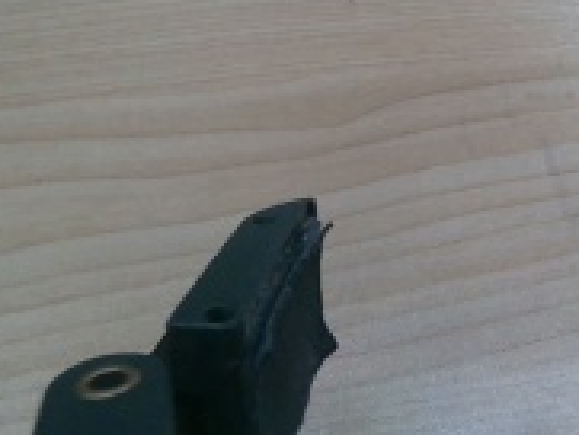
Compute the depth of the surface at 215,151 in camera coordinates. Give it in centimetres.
approx. 17.8 cm

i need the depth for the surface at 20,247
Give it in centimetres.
approx. 17.1 cm

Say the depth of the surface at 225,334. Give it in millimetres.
approx. 72 mm

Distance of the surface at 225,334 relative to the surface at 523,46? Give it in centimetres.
approx. 14.6 cm

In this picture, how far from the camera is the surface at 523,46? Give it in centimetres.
approx. 18.5 cm

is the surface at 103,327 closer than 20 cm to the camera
yes

